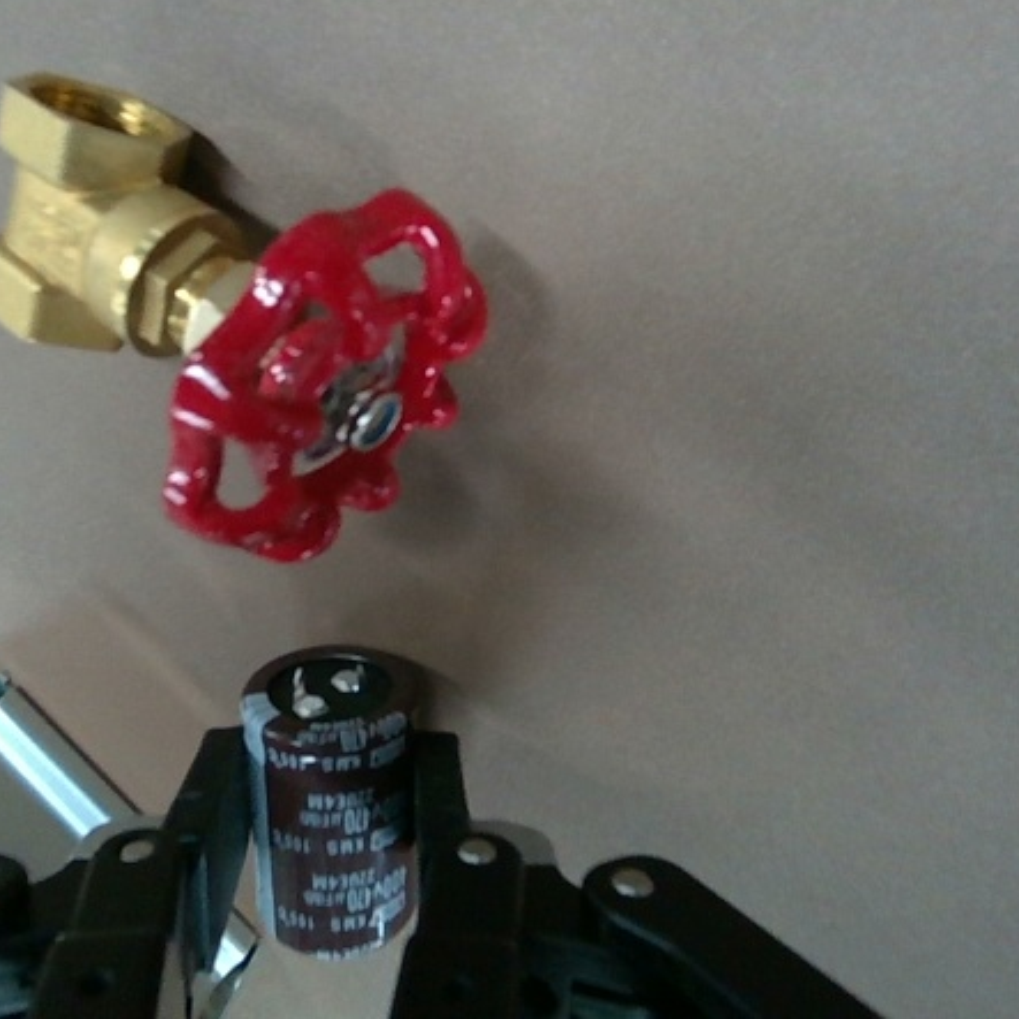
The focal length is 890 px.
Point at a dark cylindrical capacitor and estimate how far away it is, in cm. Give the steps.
Location: (334, 799)
Opposite edges: (331, 647), (331, 958)
Size in the image = 958 - 647 = 311 px
Actual size ~ 5.2 cm
Distance from the camera = focal length * actual size / size in the image = 890 * 5.2 / 311 = 14.9 cm
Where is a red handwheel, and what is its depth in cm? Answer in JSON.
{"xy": [297, 376], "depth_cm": 9.8}
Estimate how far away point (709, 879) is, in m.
0.158
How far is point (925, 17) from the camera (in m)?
0.100
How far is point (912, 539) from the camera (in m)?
0.124
